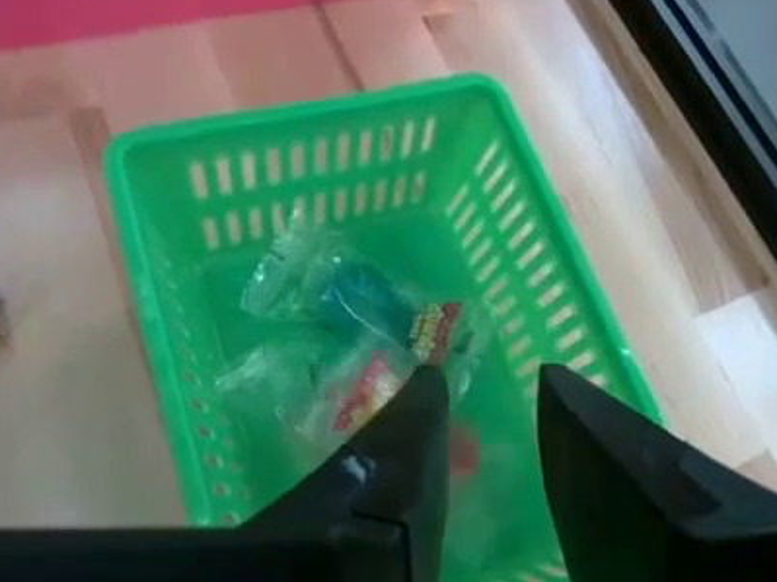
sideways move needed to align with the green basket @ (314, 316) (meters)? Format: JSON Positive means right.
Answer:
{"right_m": -0.053}
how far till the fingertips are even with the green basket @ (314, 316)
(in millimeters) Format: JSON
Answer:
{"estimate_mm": 92}
